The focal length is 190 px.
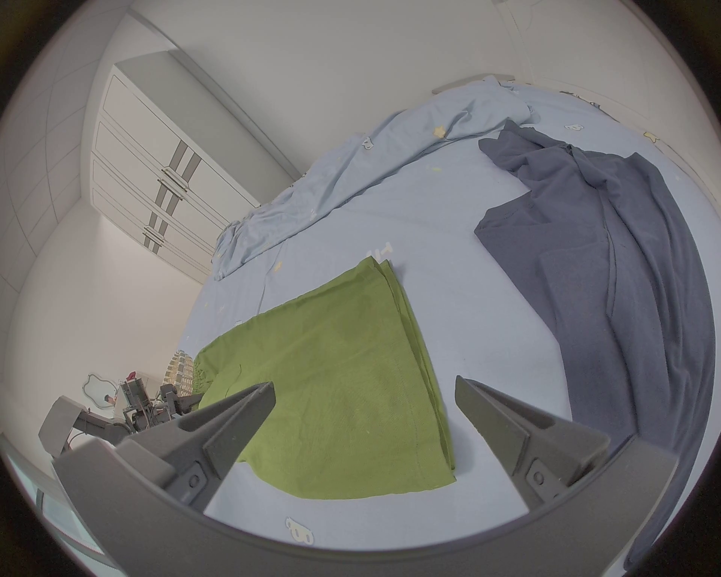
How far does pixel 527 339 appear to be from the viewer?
5.49 inches

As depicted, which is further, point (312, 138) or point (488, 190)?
point (312, 138)

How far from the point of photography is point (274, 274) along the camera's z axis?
1.562 ft

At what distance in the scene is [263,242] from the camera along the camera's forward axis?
0.631 metres

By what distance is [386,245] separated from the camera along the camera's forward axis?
0.303 m

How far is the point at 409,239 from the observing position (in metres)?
0.283

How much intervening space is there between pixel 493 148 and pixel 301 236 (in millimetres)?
485

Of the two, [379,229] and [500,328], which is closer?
[500,328]

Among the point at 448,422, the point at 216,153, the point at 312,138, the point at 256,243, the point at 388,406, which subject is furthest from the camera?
the point at 312,138

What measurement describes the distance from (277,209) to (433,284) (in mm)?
576

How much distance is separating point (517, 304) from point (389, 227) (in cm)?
22.9

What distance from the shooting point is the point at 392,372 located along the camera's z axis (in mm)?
186

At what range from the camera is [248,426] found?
0.060 meters

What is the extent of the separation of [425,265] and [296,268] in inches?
11.48

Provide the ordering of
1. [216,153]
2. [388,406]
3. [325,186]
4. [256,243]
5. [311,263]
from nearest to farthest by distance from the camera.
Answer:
[388,406] → [311,263] → [325,186] → [256,243] → [216,153]

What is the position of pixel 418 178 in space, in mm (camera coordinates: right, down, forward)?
(122, -225, 356)

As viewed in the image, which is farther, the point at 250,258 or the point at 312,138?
the point at 312,138

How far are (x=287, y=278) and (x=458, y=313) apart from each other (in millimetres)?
359

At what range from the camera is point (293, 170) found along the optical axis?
4.535ft

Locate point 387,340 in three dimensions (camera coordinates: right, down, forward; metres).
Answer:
(0.030, 0.056, 0.207)

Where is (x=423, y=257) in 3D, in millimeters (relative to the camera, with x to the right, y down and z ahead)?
(86, -42, 252)

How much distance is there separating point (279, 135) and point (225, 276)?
1.127m

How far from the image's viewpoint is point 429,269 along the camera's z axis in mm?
238
